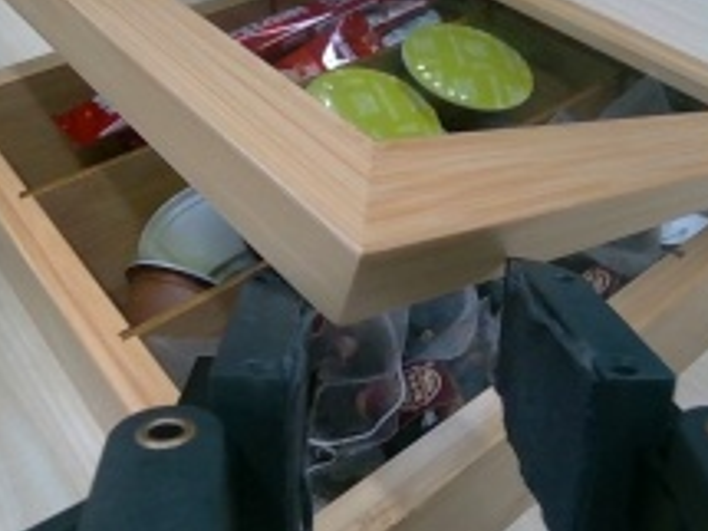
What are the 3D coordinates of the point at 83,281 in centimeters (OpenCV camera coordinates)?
(-7.3, 0.5, 19.3)

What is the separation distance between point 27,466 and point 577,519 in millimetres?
212

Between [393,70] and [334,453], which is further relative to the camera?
[393,70]

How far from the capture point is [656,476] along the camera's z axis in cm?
7.0

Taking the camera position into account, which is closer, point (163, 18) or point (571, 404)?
point (571, 404)

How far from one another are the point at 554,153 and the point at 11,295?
0.237 meters

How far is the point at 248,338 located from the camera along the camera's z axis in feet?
0.255

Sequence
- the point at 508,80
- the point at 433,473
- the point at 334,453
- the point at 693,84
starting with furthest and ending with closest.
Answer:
1. the point at 508,80
2. the point at 693,84
3. the point at 334,453
4. the point at 433,473

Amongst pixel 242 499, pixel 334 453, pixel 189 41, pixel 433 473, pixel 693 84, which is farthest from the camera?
pixel 693 84

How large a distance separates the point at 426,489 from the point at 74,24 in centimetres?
11.9

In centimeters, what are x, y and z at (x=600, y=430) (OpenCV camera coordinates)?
(2.4, 1.6, 7.0)

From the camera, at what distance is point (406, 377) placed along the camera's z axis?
0.661 ft

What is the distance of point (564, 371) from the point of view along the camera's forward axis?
0.249ft

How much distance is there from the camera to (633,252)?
0.215 m

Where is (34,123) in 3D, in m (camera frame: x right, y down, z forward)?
(-0.124, -0.055, 0.276)

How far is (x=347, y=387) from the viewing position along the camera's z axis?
18.6 cm

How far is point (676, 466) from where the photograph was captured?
0.220 feet

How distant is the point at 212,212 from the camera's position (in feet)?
0.786

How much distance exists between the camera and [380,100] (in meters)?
0.265

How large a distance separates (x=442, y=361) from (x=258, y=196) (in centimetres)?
12.2

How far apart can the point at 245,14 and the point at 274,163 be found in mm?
204

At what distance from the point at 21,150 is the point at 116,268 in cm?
7.1
